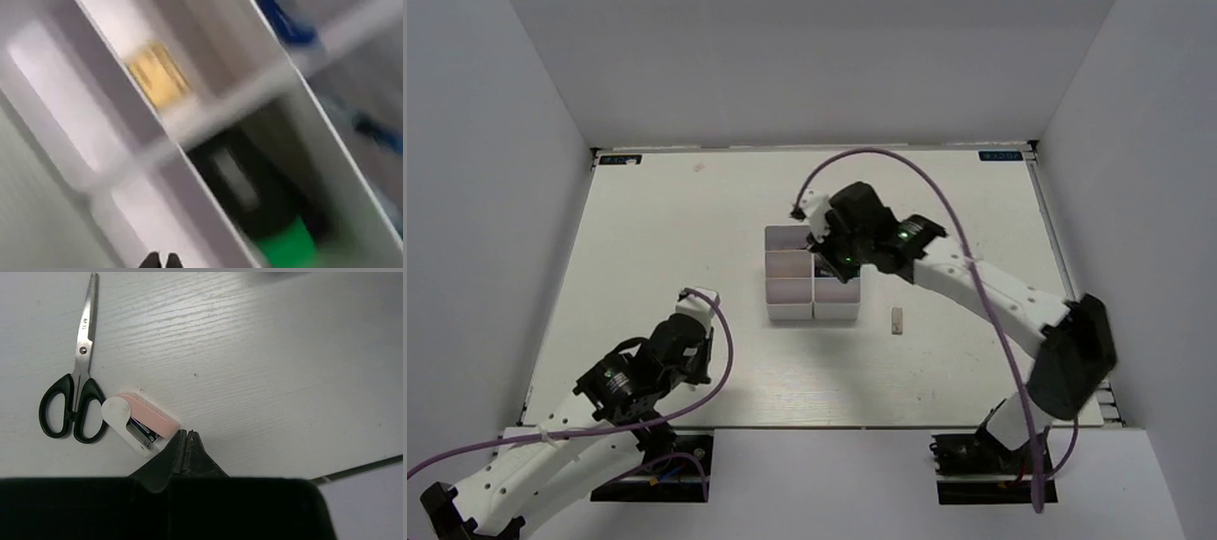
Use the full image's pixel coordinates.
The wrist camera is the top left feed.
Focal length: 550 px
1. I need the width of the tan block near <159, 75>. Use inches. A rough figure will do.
1
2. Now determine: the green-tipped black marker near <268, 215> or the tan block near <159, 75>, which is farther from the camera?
tan block
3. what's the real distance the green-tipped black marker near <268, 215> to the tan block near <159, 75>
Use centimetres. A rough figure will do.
10
